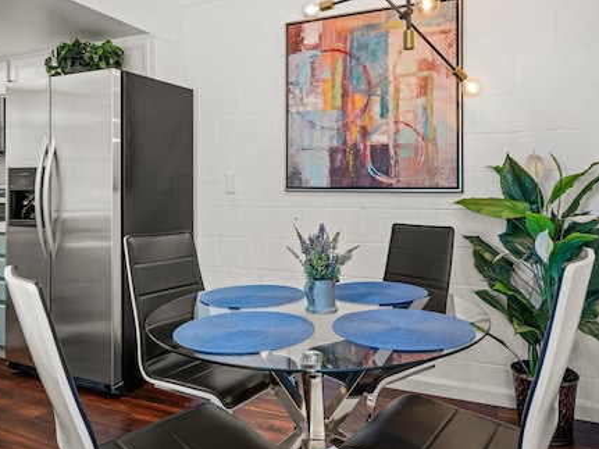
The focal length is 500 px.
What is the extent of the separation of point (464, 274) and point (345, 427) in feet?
3.69

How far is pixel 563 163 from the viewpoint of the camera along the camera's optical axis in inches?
107

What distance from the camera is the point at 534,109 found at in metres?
2.78

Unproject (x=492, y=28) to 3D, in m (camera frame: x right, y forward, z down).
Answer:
(1.12, 2.85, -1.14)

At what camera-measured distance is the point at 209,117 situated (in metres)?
3.73

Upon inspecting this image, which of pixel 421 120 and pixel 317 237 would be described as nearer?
pixel 317 237

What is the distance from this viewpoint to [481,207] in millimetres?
2508

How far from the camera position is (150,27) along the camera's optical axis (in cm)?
353

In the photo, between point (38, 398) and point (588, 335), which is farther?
point (38, 398)

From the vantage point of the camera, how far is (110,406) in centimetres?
296

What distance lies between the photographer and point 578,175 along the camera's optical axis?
2.42 meters

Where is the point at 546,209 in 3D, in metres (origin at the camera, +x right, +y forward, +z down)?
(1.32, 2.65, -0.08)

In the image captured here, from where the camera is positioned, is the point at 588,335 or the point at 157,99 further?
the point at 157,99

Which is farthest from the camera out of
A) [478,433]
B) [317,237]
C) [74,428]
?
[317,237]

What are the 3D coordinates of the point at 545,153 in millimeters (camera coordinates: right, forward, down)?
(1374, 2762, -396)

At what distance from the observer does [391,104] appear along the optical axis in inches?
122

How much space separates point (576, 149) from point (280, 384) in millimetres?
2056

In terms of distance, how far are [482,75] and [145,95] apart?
210 centimetres

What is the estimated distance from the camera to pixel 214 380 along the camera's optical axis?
2.00m

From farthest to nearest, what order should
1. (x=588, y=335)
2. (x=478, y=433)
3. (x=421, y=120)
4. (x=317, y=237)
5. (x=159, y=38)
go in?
(x=159, y=38) → (x=421, y=120) → (x=588, y=335) → (x=317, y=237) → (x=478, y=433)

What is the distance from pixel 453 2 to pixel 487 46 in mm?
331

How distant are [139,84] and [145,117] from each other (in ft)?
0.69

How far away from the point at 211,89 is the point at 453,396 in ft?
8.72
